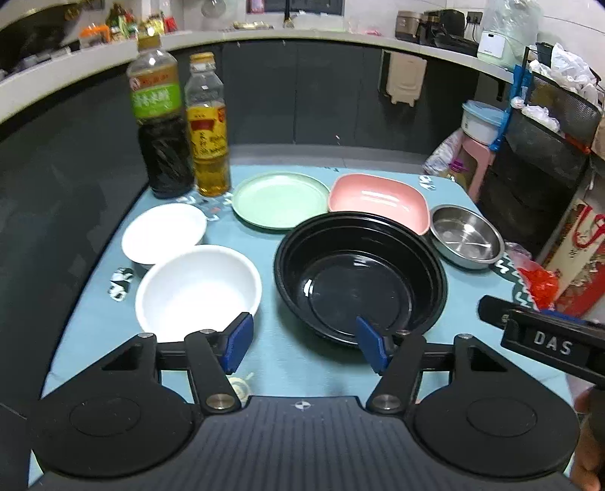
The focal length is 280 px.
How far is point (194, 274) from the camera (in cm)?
28.1
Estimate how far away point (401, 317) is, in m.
0.277
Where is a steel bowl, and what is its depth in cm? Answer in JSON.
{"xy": [467, 236], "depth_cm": 38.4}
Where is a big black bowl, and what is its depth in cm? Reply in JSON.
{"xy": [359, 276], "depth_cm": 31.7}
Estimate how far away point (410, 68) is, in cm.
112.0
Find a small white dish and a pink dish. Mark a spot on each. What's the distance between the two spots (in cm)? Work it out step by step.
Small white dish: at (165, 232), depth ≈ 33.6 cm
Pink dish: at (378, 200), depth ≈ 43.0 cm
Gap across the image ≈ 30.2 cm
Depth gap = 43.0 - 33.6 = 9.4 cm
Total distance = sqrt(gap across the image^2 + depth gap^2) = sqrt(30.2^2 + 9.4^2) = 31.6 cm
